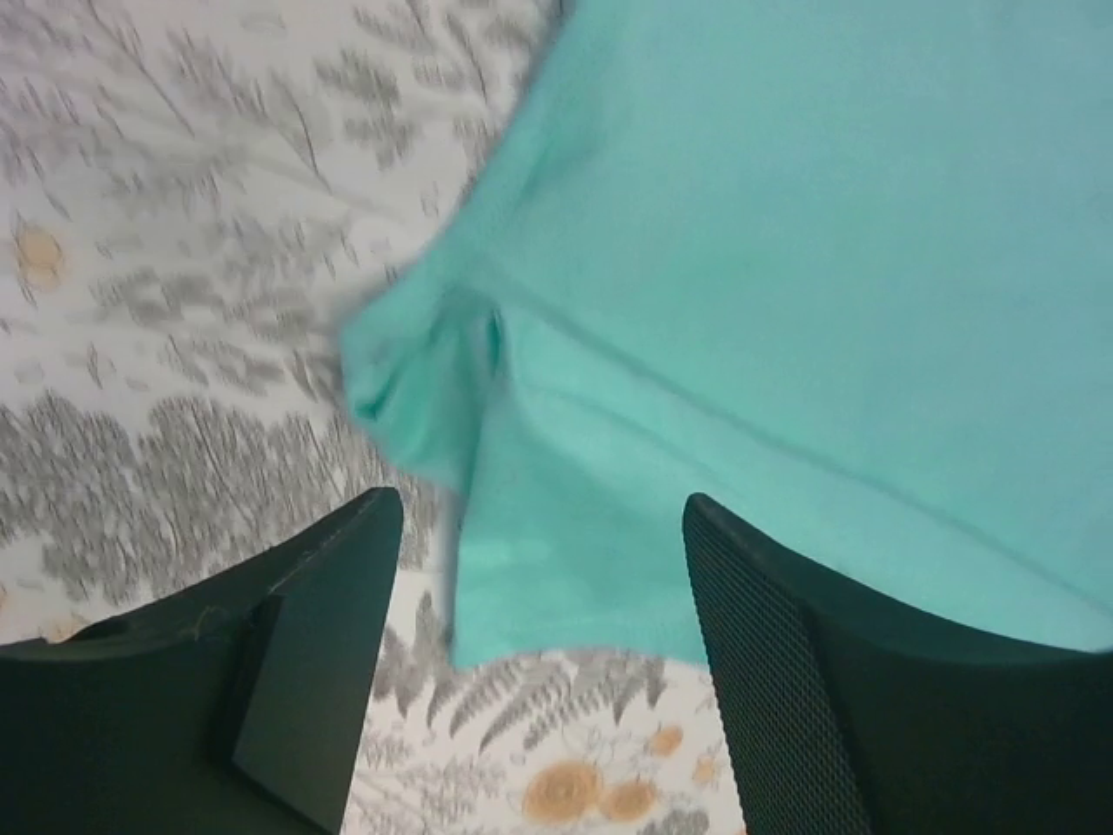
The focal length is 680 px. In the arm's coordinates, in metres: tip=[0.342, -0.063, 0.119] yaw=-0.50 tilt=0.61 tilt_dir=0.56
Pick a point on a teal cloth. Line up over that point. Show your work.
Teal cloth: at (774, 260)
Spot straight below the gripper: (449, 384)
Offset right in the picture ≈ 0.132 m
Offset up in the picture ≈ 0.037 m
Picture right, in the arm's axes = (cos(yaw), sin(yaw)) = (cos(-0.50), sin(-0.50)) = (0.878, -0.479)
Picture up, in the arm's axes = (-sin(yaw), cos(yaw)) = (0.479, 0.878)
Move = offset right × picture right + offset up × picture up = 0.132 × (0.878, -0.479) + 0.037 × (0.479, 0.878) = (0.134, -0.031) m
New position = tip + move = (0.342, -0.063) + (0.134, -0.031) = (0.476, -0.094) m
Distance to move = √(0.134² + (-0.031)²) = 0.138 m
Lined up before moving (within 0.02 m)? 0.138 ≥ 0.02, so no
